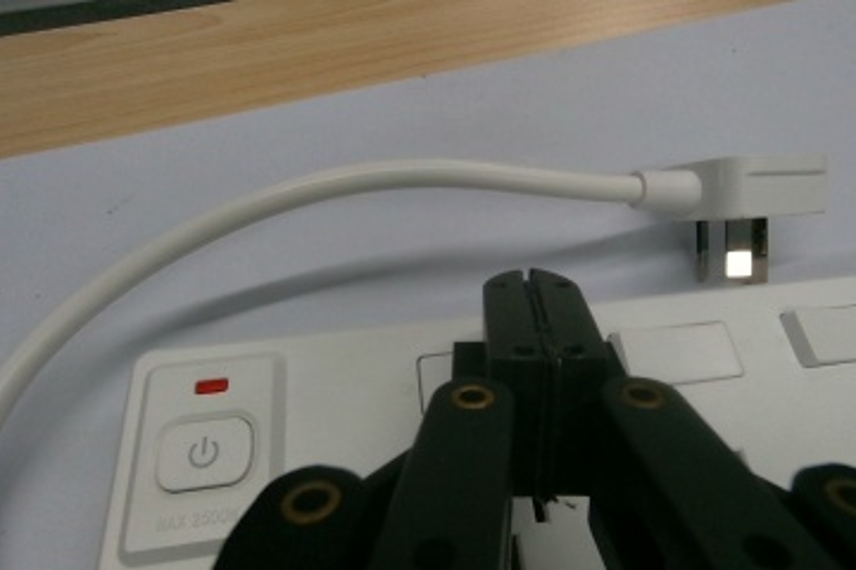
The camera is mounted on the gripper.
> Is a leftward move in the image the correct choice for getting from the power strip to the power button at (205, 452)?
yes
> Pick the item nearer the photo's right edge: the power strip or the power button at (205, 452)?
the power strip
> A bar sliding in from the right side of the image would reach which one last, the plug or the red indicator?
the red indicator
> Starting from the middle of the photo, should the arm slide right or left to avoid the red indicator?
right
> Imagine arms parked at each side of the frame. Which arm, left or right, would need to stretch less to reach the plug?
right
